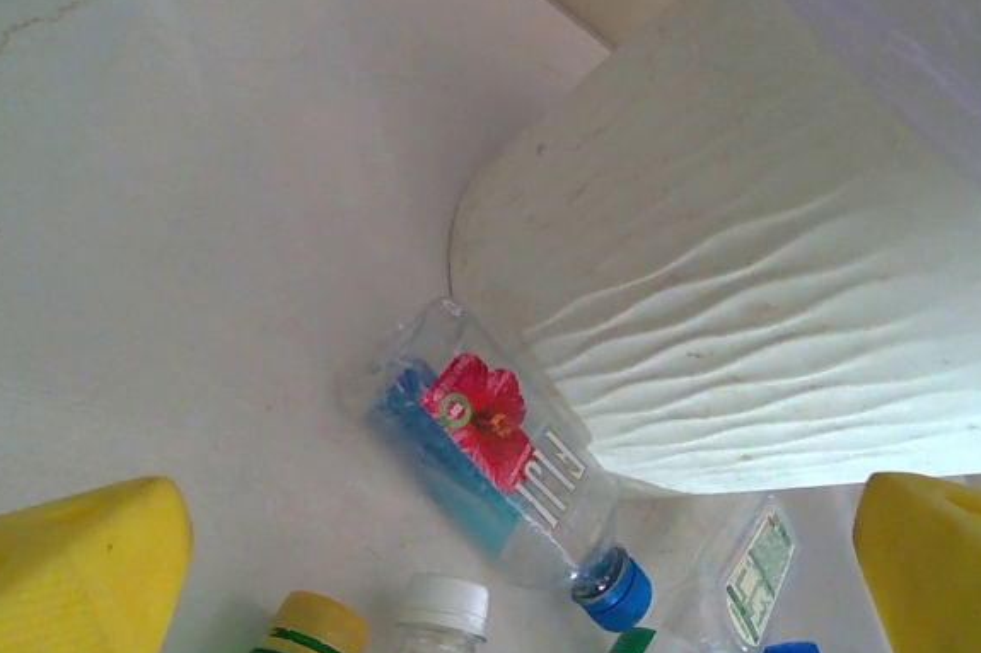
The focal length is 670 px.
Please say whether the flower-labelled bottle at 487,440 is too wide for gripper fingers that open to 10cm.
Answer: Nope
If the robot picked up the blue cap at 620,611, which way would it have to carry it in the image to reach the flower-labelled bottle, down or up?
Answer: Up
